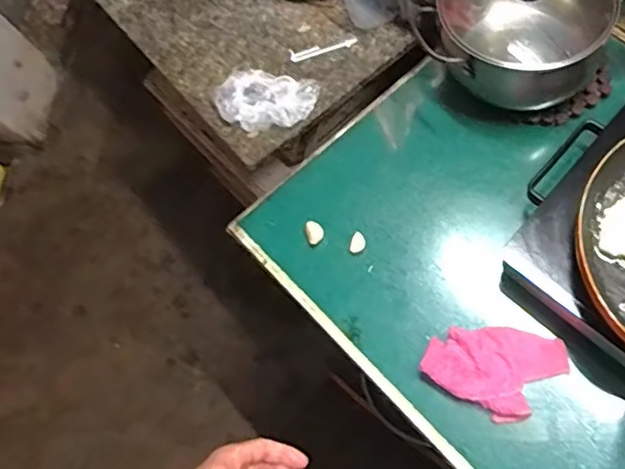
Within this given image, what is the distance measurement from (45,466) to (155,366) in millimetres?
334

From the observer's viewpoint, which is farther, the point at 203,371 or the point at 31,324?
the point at 31,324

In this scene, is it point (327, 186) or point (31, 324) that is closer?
point (327, 186)

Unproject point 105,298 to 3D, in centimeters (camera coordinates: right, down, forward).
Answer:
(-52.7, 16.6, 174.7)

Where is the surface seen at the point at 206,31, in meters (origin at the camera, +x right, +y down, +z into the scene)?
(-0.157, -0.323, 0.957)

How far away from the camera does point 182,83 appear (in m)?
0.936

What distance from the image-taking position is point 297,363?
1486 mm

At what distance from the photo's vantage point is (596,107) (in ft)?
2.359

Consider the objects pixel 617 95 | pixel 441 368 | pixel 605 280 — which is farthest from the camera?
pixel 617 95

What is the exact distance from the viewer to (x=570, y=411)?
1.972 feet

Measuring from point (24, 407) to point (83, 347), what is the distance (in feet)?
0.648

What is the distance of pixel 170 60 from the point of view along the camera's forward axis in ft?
3.135

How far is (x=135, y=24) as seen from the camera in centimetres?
101.4

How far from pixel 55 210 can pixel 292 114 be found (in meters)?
1.236

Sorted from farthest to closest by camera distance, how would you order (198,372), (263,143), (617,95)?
(198,372) → (263,143) → (617,95)

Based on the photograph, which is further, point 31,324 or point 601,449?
point 31,324

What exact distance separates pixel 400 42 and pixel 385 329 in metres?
0.440

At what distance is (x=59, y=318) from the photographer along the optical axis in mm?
1777

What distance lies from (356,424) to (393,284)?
84.4 cm

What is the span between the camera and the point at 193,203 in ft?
6.065

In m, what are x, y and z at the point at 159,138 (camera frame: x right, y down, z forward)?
(-0.434, -0.294, 1.875)

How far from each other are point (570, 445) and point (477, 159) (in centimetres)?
35.9

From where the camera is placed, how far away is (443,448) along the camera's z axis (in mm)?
635
